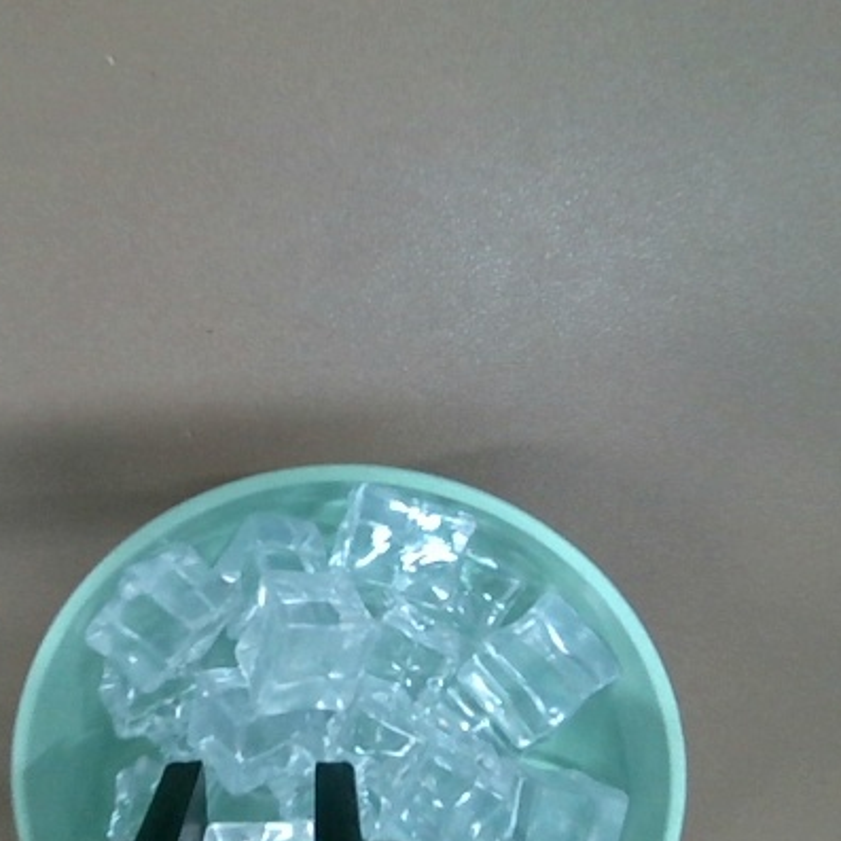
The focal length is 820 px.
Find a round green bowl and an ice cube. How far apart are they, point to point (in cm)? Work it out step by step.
Round green bowl: pixel (625, 738), depth ~ 16.9 cm
Ice cube: pixel (310, 632), depth ~ 17.0 cm
Offset across the image ~ 6.9 cm
Depth offset = 17.0 - 16.9 = 0.1 cm
Straight-line distance = sqrt(offset across the image**2 + depth offset**2) = sqrt(6.9**2 + 0.1**2) = 6.9 cm
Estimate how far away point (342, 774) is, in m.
0.152
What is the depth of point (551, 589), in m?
0.166
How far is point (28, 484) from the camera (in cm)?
20.9
